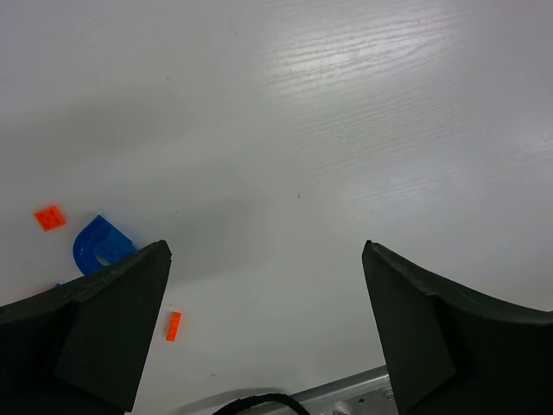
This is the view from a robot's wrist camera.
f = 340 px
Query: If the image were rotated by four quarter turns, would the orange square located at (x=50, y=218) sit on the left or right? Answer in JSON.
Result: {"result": "left"}
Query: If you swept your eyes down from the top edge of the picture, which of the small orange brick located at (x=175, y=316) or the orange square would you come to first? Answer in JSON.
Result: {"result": "the orange square"}
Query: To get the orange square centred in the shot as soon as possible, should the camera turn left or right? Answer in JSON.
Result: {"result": "left"}
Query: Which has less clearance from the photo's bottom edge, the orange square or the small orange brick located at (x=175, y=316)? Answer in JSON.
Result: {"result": "the small orange brick"}
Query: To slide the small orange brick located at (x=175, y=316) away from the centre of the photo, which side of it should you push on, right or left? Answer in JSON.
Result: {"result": "right"}
